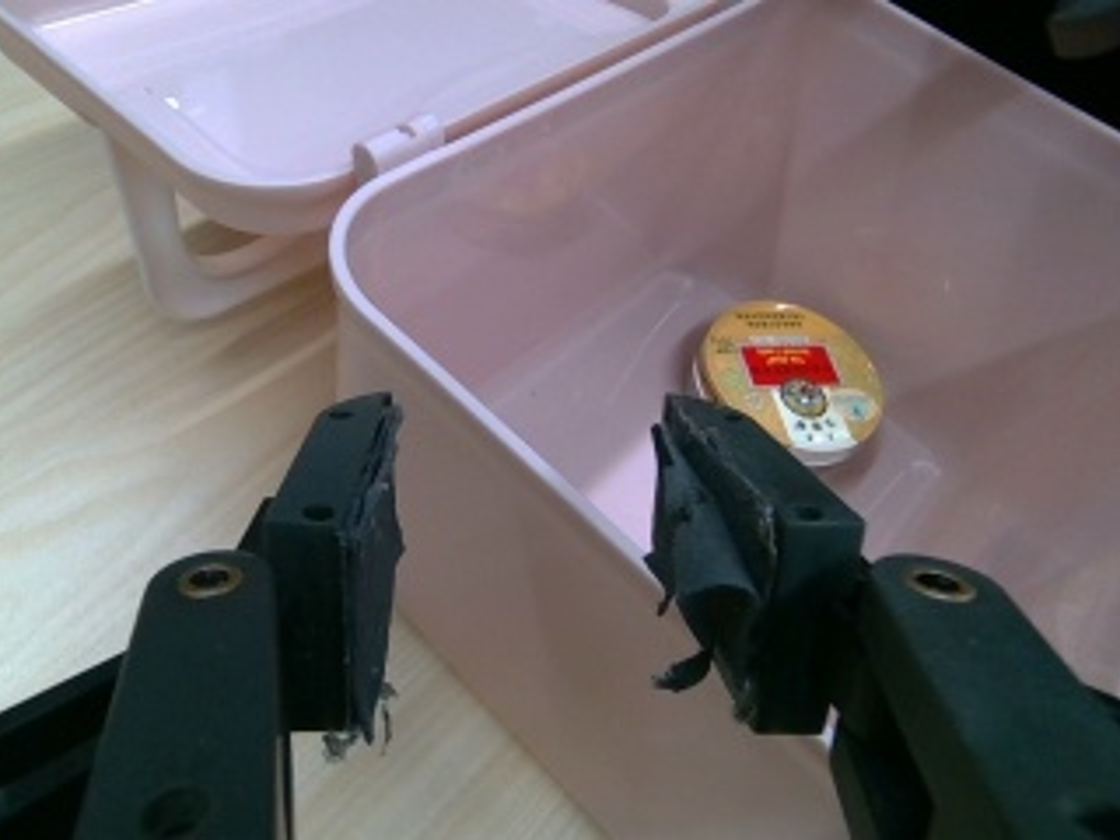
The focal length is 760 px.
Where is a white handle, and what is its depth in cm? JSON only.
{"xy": [201, 285], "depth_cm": 25.7}
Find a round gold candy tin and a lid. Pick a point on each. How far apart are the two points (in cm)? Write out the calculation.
Round gold candy tin: pixel (782, 365), depth ≈ 28.7 cm
Lid: pixel (239, 89), depth ≈ 22.4 cm
Offset in the image plane ≈ 20.2 cm
Depth offset = 28.7 - 22.4 = 6.3 cm
Distance = √(offset in the image plane² + depth offset²) = √(20.2² + 6.3²) = 21.2 cm
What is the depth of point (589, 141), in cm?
21.1
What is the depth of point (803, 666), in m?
0.077
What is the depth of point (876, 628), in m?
0.068
